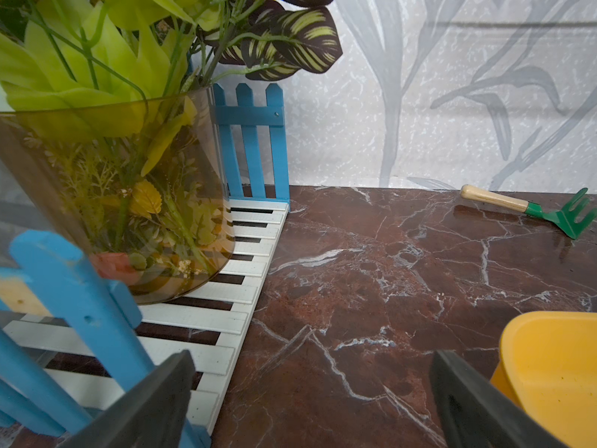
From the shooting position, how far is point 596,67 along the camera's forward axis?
0.349m

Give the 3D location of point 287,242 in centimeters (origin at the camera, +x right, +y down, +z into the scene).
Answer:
(-1.4, 2.3, 34.0)

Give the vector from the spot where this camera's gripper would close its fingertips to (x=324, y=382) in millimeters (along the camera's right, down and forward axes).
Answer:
(16, 68, 105)

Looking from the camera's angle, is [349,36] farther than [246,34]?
Yes

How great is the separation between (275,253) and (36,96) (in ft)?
0.777

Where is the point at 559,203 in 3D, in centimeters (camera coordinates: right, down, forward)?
(42.4, -3.1, 38.5)

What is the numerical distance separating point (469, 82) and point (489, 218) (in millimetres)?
202

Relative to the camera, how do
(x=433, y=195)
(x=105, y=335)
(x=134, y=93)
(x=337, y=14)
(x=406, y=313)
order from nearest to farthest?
(x=105, y=335) < (x=134, y=93) < (x=406, y=313) < (x=337, y=14) < (x=433, y=195)

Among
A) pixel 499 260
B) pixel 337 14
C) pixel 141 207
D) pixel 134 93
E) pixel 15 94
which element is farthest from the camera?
pixel 337 14

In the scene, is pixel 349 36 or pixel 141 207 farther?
pixel 349 36

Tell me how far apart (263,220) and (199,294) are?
0.129 m

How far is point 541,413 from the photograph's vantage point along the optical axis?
16.9 cm

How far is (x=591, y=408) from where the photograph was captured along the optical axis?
168 millimetres

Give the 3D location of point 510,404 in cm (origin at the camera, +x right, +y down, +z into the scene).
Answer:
(5.7, 4.5, 6.4)

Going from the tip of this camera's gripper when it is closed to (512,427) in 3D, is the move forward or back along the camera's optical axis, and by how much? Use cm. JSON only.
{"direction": "back", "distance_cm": 3.8}

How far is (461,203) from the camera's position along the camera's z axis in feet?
1.295

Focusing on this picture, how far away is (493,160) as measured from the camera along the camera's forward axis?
0.432 m

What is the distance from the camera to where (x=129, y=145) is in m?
0.186

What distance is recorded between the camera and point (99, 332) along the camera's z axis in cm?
9.6

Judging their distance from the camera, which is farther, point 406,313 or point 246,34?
point 406,313

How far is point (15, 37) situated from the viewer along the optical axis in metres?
0.151

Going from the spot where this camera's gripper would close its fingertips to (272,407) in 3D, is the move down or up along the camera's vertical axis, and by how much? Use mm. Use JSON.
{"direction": "down", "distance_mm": 78}

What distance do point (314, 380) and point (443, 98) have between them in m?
0.427

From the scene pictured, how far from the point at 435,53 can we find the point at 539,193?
0.938ft

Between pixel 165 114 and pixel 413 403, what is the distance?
0.885 ft

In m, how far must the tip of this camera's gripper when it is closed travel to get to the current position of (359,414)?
0.125

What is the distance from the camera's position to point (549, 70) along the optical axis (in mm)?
359
